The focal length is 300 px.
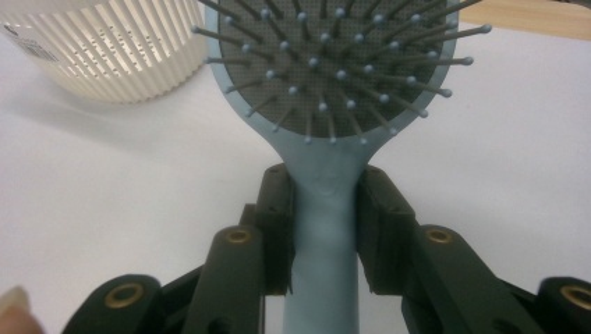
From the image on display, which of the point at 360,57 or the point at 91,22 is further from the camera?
the point at 91,22

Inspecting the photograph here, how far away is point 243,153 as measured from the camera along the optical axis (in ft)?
0.727

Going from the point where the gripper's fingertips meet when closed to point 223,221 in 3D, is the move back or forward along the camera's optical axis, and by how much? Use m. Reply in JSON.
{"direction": "forward", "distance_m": 0.082}

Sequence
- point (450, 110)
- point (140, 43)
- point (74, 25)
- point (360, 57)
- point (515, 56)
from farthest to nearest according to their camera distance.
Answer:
1. point (515, 56)
2. point (450, 110)
3. point (140, 43)
4. point (74, 25)
5. point (360, 57)

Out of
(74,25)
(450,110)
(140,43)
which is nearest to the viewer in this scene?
(74,25)

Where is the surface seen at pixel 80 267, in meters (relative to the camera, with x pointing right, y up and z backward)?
(-0.132, -0.062, -0.185)

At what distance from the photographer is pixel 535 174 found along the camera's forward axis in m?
0.199

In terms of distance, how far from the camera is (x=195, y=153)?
0.224m

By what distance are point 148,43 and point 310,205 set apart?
186mm

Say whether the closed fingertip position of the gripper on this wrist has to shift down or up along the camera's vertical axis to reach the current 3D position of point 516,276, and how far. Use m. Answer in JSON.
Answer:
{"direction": "down", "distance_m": 0.055}

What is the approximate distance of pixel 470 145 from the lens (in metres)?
0.214

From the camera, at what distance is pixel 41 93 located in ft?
0.874

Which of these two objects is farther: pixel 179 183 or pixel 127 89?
pixel 127 89

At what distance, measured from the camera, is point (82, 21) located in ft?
0.591

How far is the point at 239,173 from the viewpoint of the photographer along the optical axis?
0.213 metres

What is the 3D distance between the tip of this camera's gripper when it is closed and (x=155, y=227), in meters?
0.134

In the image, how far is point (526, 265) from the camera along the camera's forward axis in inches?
6.74

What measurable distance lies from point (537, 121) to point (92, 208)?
32.3 centimetres

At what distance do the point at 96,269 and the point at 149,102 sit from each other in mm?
136

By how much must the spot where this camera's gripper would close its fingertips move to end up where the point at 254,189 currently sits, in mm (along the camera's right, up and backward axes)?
(-36, -9, -94)

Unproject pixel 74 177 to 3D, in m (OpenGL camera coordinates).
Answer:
(-0.161, -0.008, -0.219)

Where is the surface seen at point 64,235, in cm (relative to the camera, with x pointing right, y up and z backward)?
(-15.1, -4.5, -19.7)

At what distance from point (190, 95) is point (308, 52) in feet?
0.670

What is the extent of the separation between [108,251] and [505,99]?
0.995 ft

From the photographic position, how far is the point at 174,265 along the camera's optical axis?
7.18 inches

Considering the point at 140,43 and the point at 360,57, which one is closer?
the point at 360,57

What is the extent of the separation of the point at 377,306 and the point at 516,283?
0.079 meters
